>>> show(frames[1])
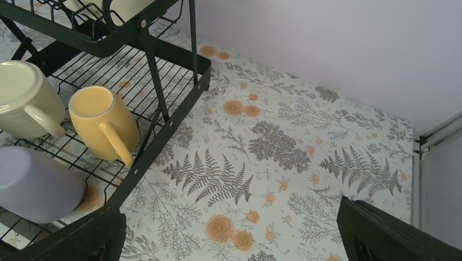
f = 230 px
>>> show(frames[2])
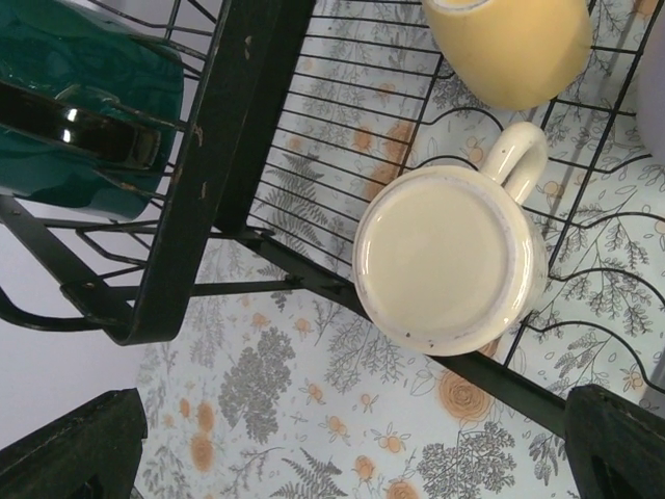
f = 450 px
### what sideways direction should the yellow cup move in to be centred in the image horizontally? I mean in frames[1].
right

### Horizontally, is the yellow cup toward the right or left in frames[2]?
right

